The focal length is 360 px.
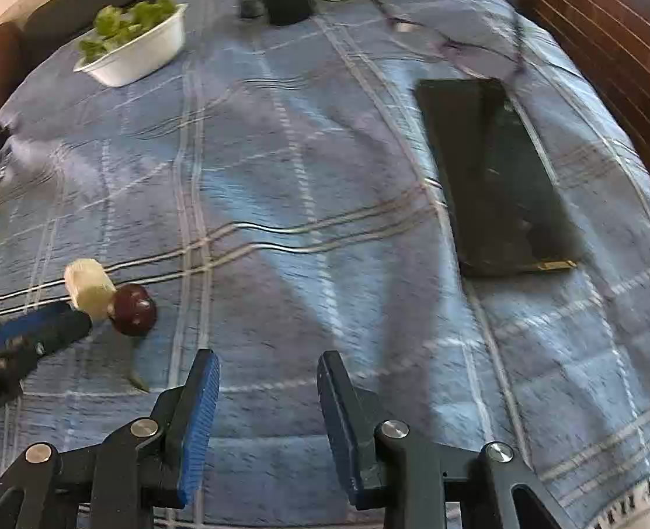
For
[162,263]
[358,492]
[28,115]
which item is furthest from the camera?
[28,115]

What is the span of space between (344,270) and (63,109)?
1.527 feet

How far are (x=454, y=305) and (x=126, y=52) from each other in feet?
1.253

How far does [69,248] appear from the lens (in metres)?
0.236

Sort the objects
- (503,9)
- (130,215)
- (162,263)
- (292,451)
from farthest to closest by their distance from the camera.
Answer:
(503,9) → (130,215) → (162,263) → (292,451)

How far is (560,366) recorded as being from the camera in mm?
141

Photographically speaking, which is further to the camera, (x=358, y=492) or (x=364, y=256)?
(x=364, y=256)

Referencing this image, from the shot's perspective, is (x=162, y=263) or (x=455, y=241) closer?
(x=455, y=241)

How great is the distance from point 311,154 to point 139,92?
0.241 meters

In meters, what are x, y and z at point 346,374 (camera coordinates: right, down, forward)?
(0.007, 0.033, 0.105)

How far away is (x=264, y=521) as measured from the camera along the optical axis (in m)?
0.132

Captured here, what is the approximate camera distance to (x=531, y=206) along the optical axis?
181 mm

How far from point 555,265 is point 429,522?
161mm

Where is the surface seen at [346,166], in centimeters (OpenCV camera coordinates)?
(1.5, -6.1, 22.1)

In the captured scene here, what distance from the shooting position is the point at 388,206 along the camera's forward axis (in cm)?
20.2

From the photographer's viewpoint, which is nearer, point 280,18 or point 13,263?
point 13,263

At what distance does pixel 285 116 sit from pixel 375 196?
10.2cm

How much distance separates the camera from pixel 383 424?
0.081 meters

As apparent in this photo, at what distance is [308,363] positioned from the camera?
168mm

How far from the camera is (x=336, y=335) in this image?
17.3 centimetres

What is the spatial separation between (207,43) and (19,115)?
392 mm

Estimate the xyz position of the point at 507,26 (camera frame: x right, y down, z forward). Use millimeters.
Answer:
(191, -228, 263)

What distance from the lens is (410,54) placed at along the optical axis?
270 mm
